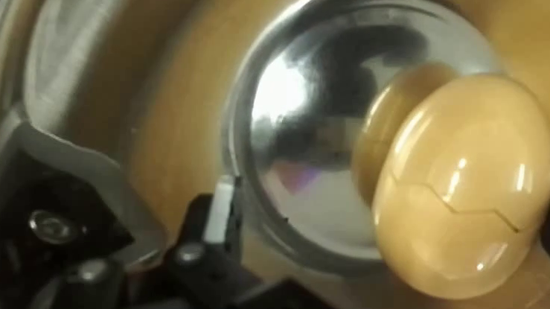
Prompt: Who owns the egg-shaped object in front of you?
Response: I can't tell who owns it from the photo.

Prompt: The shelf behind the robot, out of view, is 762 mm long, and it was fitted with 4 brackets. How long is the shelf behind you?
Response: 762 mm

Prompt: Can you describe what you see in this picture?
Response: A glossy beige egg-shaped object with a zigzag line around it sits beside a shiny, round, silver-coloured object, with dark gripper parts at the lower left.

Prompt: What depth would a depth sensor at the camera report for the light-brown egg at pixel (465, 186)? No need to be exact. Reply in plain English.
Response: I'd estimate 14 cm.

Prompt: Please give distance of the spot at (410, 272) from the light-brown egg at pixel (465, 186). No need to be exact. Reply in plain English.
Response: My estimate is 3 cm.

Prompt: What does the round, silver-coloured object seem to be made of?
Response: Shiny metal

